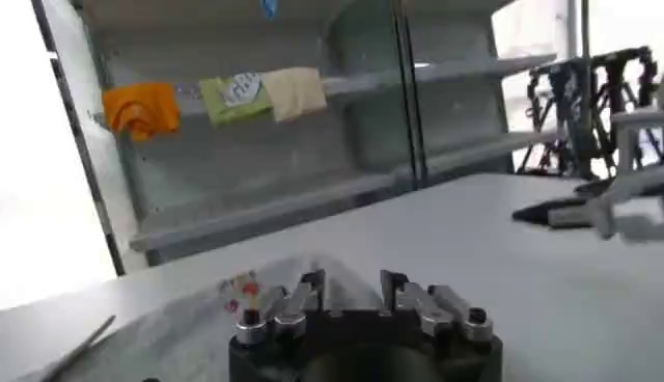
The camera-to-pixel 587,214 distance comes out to 0.22 m.
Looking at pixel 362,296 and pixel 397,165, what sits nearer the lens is pixel 362,296.
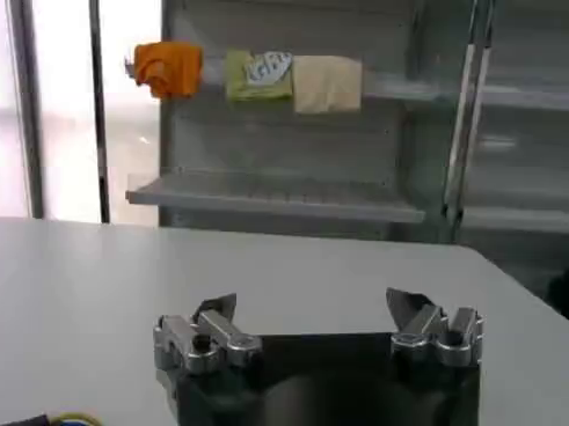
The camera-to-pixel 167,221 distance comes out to 1.55 m.
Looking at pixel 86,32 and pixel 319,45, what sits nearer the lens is pixel 319,45.
